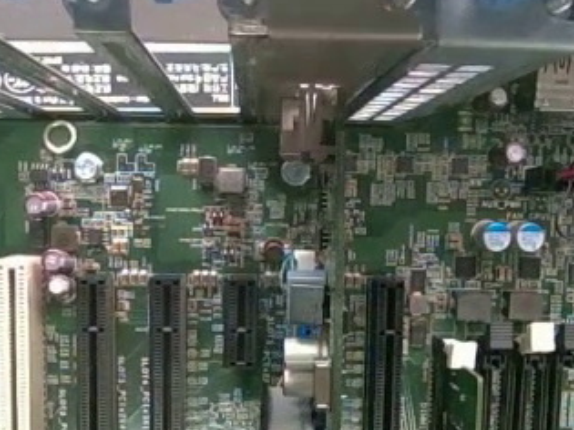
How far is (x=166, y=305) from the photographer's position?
202 millimetres

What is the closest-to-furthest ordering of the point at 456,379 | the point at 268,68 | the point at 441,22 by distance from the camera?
the point at 441,22 < the point at 268,68 < the point at 456,379

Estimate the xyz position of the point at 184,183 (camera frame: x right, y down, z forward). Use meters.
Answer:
(-0.029, -0.009, 0.203)

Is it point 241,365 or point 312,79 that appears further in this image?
point 241,365

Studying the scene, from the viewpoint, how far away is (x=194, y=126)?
203 millimetres

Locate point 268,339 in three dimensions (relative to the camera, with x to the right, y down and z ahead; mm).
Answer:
(-5, 36, 205)

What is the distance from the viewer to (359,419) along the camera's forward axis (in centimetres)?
20.5

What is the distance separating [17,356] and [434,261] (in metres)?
0.119

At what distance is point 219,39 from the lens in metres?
0.109

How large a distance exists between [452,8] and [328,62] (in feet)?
0.079

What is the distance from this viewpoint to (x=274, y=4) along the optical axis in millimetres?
94

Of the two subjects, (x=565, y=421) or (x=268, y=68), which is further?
(x=565, y=421)

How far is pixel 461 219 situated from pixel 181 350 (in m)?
0.089

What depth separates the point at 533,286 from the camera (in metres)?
0.208

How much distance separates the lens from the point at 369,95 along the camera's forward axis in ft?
0.485

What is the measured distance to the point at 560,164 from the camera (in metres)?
0.208

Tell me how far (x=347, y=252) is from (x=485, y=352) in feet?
0.153
